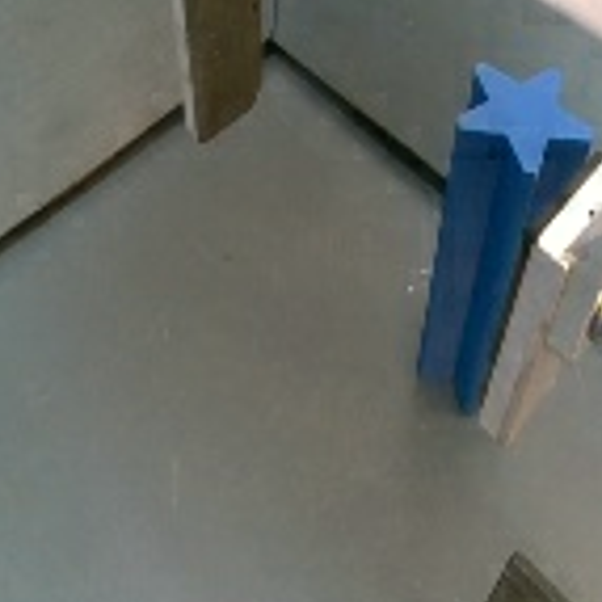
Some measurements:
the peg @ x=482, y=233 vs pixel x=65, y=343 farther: pixel x=65, y=343
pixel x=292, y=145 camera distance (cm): 36.3
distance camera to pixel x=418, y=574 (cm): 24.0
